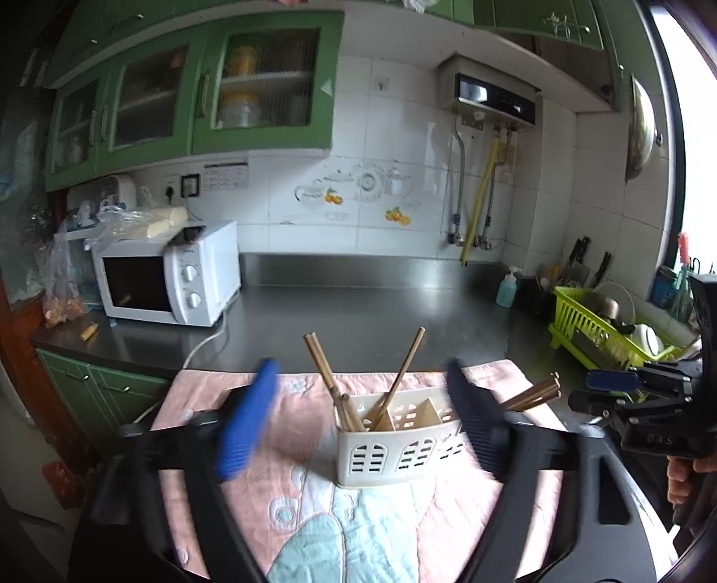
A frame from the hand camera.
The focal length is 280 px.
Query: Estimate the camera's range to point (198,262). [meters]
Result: About 0.600 m.
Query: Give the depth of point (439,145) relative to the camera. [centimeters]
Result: I'd say 90.9 cm.
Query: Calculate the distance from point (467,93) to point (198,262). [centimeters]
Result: Roughly 93.5 cm in a straight line.
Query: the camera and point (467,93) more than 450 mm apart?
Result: yep
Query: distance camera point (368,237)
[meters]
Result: Somewhere near 1.022 m.
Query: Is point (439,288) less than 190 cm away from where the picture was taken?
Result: yep
